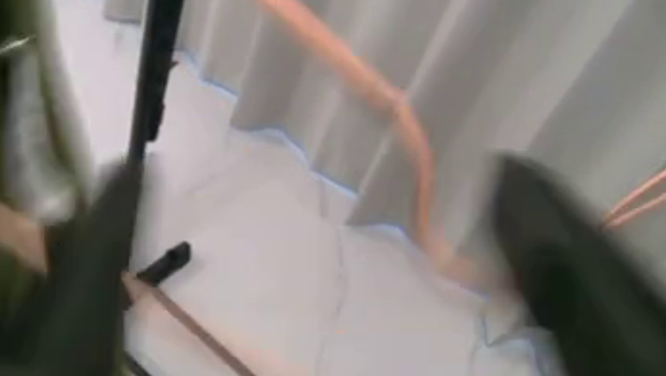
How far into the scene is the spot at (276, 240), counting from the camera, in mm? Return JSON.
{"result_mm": 1453}
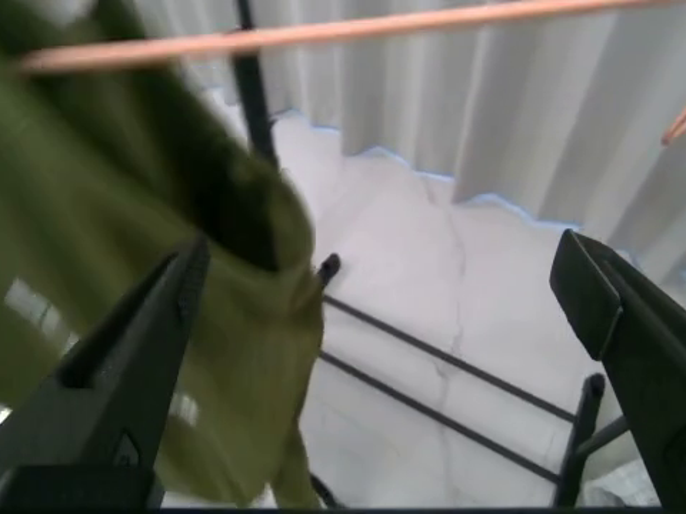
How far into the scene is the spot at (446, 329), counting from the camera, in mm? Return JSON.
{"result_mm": 1181}
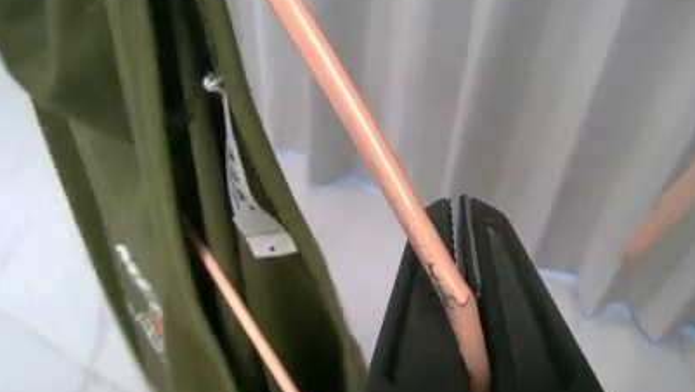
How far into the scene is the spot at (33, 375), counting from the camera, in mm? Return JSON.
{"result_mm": 1195}
